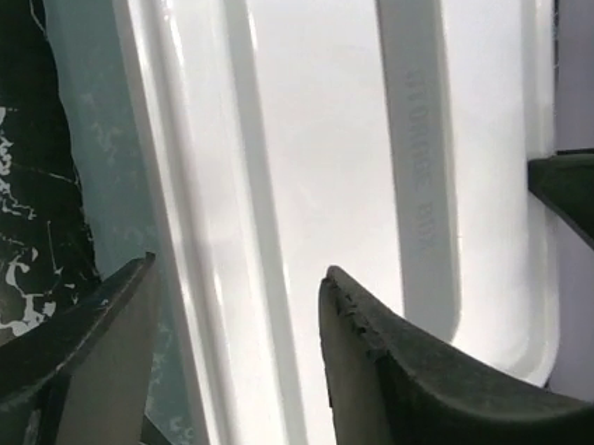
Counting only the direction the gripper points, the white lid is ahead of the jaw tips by 0.081 metres.
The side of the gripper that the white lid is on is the right.
